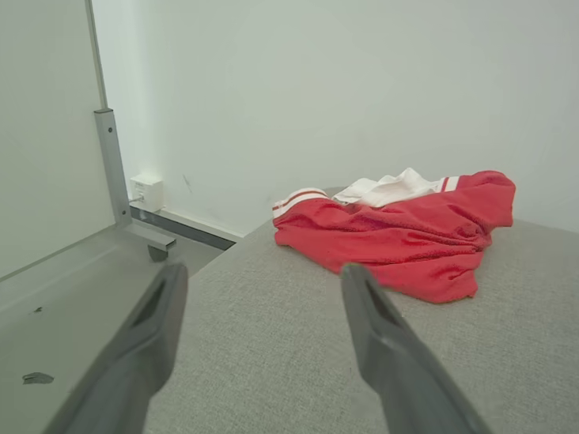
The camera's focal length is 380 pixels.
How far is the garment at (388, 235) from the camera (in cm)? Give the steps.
True span ≈ 21.7 cm
Edge pixels: (276, 233), (491, 237)
Span in the image = √((491 − 276)² + (237 − 233)²) = 215 px
Depth = focal length × true span ÷ span in the image = 380 × 21.7 ÷ 215 = 38.4 cm
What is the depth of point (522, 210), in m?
0.649
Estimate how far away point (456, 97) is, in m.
0.641
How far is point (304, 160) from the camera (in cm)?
83.8
